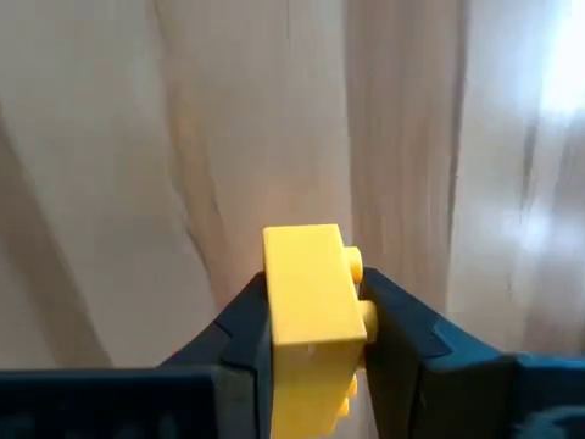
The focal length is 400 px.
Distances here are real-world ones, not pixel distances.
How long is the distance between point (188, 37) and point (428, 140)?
8.4cm

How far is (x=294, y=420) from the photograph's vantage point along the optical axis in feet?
0.333

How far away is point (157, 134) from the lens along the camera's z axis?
3.91 inches

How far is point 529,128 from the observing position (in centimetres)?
15.2

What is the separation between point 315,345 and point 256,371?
20 mm

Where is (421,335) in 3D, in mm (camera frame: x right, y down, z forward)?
(22, 20, 70)

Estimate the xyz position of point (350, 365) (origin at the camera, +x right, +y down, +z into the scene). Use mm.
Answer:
(13, 32, 87)

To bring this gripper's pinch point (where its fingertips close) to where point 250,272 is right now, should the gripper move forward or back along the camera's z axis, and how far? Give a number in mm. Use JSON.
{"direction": "forward", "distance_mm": 18}

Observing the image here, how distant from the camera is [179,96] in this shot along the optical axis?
0.098 metres

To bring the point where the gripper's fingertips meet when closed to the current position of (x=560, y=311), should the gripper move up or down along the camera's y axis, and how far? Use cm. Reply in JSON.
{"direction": "down", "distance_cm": 3.1}

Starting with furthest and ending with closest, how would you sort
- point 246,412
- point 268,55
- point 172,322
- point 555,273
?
point 555,273 → point 172,322 → point 268,55 → point 246,412

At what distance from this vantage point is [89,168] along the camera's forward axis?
96mm

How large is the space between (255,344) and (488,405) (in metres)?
0.035

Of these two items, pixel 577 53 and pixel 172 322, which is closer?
pixel 172 322

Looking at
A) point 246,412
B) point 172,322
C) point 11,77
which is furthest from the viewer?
point 172,322

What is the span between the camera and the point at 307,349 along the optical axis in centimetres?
8.0

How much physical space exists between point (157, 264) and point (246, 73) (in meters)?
0.059

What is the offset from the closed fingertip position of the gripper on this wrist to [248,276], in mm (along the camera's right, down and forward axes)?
(-21, 0, 18)

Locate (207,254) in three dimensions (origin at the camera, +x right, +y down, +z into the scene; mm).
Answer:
(-26, 11, 119)

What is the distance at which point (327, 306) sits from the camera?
3.31 inches

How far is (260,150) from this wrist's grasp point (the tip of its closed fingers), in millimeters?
41

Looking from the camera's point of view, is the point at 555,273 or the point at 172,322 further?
the point at 555,273

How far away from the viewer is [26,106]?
8.5cm

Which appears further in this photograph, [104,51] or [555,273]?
[555,273]

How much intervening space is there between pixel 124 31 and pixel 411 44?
0.080 m

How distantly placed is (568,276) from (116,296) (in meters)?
0.215

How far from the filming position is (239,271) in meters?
0.126
